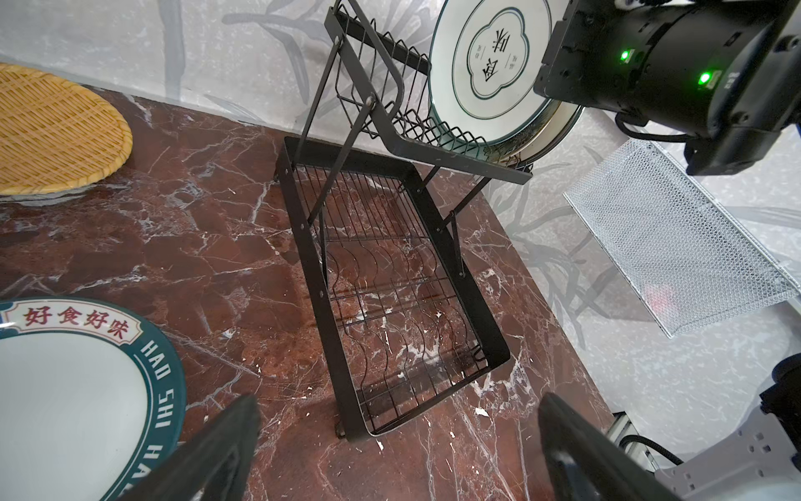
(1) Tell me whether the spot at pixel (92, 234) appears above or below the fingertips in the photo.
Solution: above
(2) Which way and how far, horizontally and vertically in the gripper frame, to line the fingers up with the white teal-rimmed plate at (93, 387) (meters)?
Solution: 0.262 meters to the left, then 0.119 meters down
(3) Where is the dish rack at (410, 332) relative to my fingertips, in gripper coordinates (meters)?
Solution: 0.019 meters to the right, then 0.232 meters down, then 0.288 meters forward
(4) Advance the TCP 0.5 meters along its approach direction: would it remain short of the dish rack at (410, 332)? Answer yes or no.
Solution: no
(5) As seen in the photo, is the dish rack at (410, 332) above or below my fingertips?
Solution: above
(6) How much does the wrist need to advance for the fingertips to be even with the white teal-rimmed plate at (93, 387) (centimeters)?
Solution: approx. 10.2 centimeters
